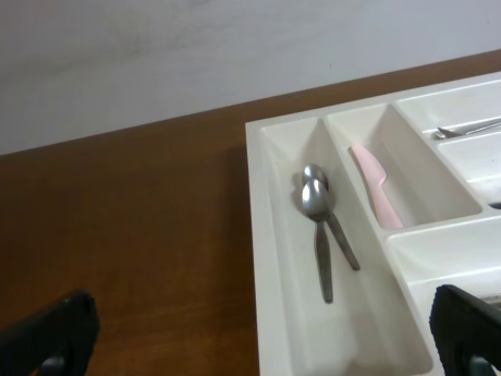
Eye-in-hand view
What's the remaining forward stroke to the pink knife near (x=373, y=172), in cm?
~28.0 cm
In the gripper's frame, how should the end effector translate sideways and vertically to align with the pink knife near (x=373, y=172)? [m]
right: 0.115 m, down: 0.090 m
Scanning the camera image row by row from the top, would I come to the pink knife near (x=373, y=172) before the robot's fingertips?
yes
